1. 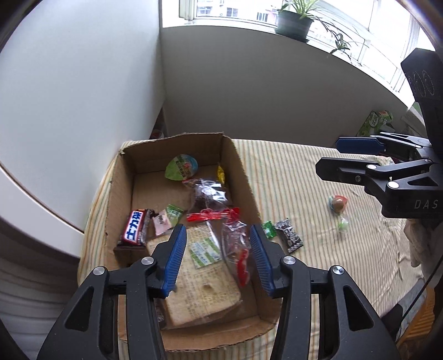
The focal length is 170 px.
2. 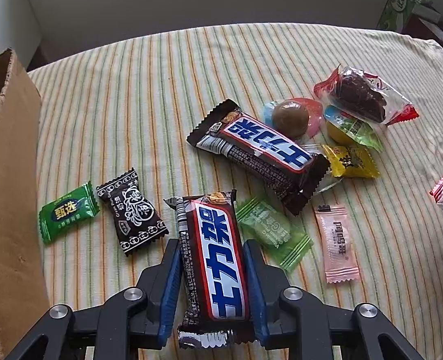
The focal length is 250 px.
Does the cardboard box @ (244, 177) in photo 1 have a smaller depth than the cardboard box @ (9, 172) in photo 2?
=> No.
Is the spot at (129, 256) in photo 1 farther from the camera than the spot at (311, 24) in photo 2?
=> No.
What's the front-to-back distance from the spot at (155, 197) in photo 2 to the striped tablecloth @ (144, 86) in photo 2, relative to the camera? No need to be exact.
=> 0.04 m.
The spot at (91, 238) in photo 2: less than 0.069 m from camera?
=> No.
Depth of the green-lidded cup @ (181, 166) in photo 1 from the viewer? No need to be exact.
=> 0.25 m.
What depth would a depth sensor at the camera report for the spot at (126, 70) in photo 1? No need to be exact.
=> 0.28 m.
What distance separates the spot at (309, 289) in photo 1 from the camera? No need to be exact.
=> 0.05 m.
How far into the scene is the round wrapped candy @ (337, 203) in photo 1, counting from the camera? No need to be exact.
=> 0.24 m.
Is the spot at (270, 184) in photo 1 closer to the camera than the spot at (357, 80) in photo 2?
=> No.
